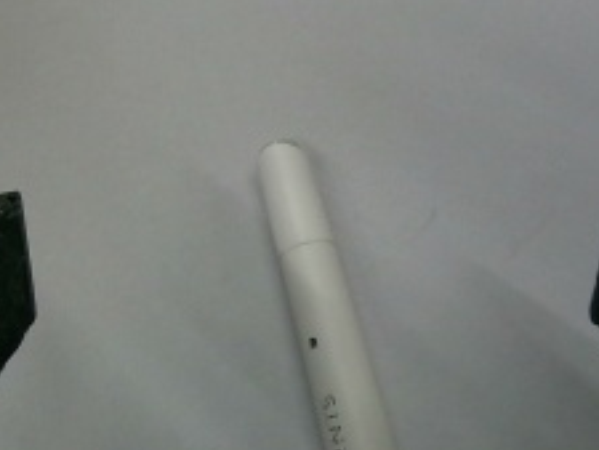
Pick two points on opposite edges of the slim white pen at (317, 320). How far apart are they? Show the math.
Physical size: about 1.1 cm
Opposite edges: (295, 326), (352, 312)
Apparent size = sqrt((352 - 295)^2 + (326 - 312)^2) = 59 px
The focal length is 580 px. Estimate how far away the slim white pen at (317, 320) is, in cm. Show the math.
Distance from the camera = focal length * physical size / apparent size = 580 * 1.1 / 59 = 10.8 cm
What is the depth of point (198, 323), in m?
0.127
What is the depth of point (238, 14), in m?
0.174
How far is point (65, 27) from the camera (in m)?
0.183
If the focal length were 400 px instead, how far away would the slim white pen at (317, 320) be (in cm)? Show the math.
Distance from the camera = focal length * physical size / apparent size = 400 * 1.1 / 59 = 7.5 cm
